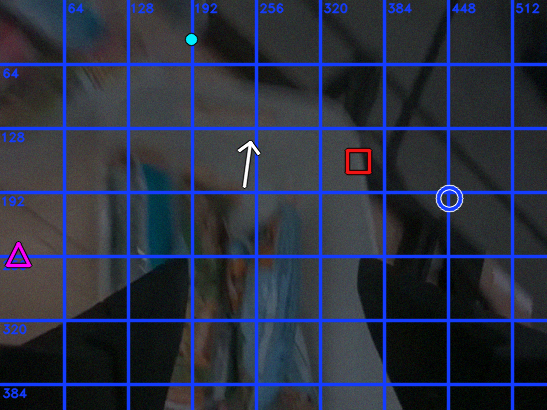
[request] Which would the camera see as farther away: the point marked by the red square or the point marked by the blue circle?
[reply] the point marked by the blue circle
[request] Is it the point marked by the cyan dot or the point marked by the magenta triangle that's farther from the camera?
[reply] the point marked by the cyan dot
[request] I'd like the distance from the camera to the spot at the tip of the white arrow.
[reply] 21 centimetres
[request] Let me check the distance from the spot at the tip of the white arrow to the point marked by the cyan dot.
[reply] 11 centimetres
